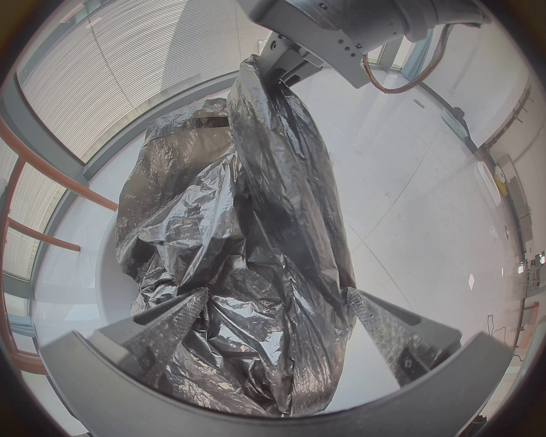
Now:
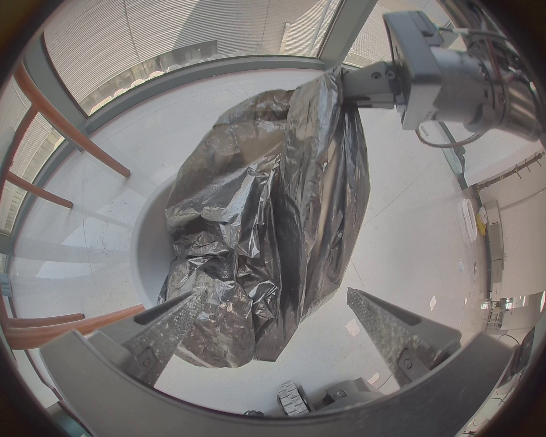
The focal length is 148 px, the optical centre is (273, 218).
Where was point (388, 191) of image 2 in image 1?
[401, 172]
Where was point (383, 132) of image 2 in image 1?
[379, 113]
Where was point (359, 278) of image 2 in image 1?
[390, 278]
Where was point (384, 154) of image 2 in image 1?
[386, 135]
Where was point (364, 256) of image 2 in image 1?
[392, 251]
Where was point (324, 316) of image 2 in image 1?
[355, 332]
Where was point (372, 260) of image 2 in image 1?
[402, 255]
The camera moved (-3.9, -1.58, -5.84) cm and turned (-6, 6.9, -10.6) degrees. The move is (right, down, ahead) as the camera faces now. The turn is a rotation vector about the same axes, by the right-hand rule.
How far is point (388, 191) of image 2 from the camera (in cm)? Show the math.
Match in image 1: (401, 172)
Lens distortion: too large to triangulate
Estimated depth ≈ 53.1 cm
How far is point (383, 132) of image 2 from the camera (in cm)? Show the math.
Match in image 1: (379, 113)
Lens distortion: too large to triangulate
Estimated depth ≈ 63.5 cm
